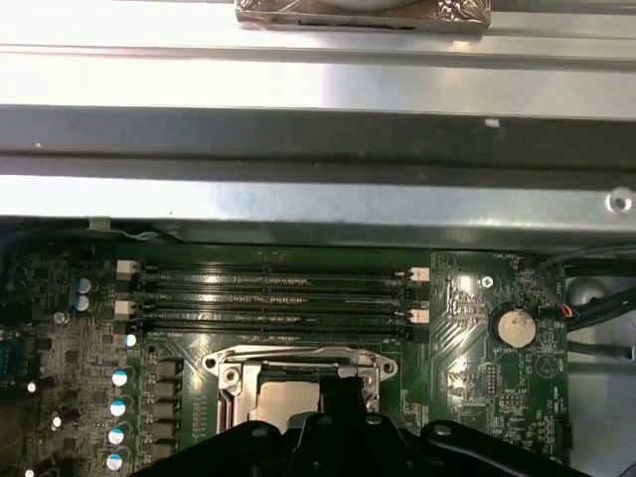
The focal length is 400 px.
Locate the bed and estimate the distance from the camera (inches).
No bed in this image
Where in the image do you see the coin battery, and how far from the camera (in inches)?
(512, 324), 8.0 inches
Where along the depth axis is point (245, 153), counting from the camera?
~2.5 inches
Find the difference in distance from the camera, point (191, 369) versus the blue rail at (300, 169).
Blue rail not visible
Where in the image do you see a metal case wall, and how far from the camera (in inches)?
(318, 199), 2.6 inches
